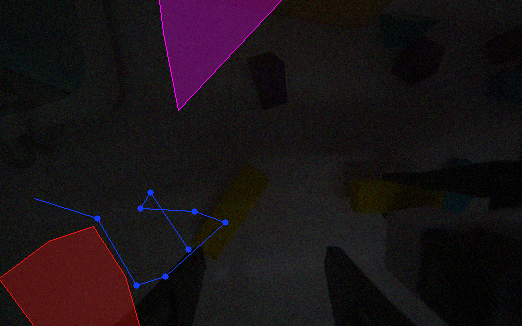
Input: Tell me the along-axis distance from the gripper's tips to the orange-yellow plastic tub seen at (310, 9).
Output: 17.4 cm
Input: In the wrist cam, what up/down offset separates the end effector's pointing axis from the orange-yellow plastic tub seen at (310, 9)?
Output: up: 13.0 cm
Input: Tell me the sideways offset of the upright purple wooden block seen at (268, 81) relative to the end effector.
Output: right: 0.5 cm
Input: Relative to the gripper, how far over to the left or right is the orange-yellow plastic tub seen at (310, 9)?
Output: right: 5.0 cm
